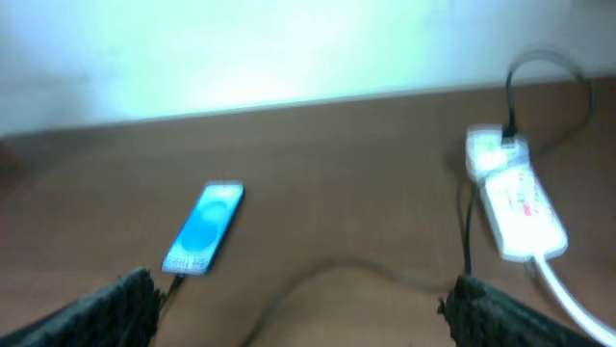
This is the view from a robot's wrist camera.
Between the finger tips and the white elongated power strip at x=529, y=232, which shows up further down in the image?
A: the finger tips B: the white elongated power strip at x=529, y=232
A

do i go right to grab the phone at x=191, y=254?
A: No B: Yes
A

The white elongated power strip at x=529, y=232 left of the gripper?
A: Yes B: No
B

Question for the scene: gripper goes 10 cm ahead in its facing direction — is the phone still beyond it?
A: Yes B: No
A

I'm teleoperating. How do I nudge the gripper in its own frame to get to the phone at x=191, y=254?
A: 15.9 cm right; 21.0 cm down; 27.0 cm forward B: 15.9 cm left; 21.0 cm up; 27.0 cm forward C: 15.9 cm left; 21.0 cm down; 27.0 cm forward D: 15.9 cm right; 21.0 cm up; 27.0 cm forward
C

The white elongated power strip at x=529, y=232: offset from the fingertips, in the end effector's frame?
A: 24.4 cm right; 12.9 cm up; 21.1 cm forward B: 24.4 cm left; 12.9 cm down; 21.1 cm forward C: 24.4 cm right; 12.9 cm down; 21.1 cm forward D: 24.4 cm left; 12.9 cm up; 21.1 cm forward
C

